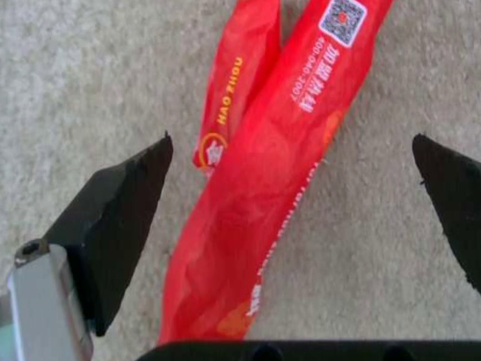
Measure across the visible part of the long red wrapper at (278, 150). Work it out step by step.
Physical size ≈ 4.6 cm
Edges: (235, 130), (316, 168)
Size in the image = √((316 − 235)² + (168 − 130)²) = 89 px
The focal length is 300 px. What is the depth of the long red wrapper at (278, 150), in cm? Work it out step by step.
Depth = focal length × physical size / size in the image = 300 × 4.6 / 89 = 15.5 cm
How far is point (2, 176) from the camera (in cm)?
21.3
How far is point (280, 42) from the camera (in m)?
0.178
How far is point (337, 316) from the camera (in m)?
0.174
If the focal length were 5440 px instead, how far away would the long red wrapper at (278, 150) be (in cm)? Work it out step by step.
Depth = focal length × physical size / size in the image = 5440 × 4.6 / 89 = 281.2 cm
